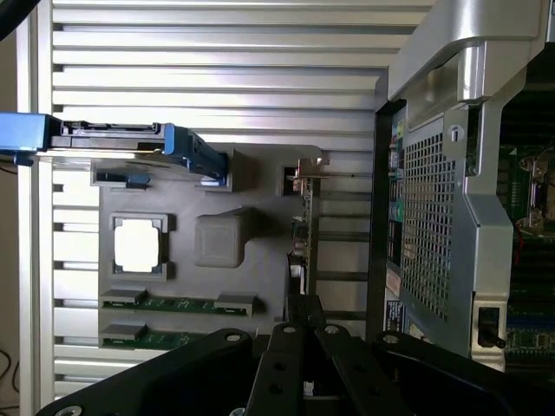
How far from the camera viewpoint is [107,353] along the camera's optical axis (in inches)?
13.87

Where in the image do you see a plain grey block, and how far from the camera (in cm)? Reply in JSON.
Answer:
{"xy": [222, 238], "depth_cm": 19.2}

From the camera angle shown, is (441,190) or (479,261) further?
(441,190)

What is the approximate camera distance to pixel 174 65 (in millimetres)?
338

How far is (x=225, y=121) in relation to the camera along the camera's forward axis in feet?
1.110

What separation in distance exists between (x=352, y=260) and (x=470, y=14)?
227 millimetres

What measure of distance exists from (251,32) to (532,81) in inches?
10.05

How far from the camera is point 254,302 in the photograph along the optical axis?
33.1 centimetres

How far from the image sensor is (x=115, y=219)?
32.9cm

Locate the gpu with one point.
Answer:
(305, 213)

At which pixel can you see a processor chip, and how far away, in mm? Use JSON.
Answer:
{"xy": [140, 243], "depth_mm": 324}

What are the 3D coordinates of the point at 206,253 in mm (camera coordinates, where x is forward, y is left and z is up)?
(192, 39, -23)

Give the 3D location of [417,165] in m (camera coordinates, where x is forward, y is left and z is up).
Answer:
(0.246, -0.102, 0.033)

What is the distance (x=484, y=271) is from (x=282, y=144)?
0.214 metres

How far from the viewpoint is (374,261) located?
31.7 centimetres

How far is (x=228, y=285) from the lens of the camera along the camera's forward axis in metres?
0.336

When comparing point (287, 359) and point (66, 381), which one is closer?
point (287, 359)

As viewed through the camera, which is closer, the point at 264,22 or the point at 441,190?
the point at 441,190

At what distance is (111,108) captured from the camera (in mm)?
344

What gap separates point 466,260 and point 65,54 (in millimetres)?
399

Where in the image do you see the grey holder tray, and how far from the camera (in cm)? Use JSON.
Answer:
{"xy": [186, 198], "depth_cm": 33.5}
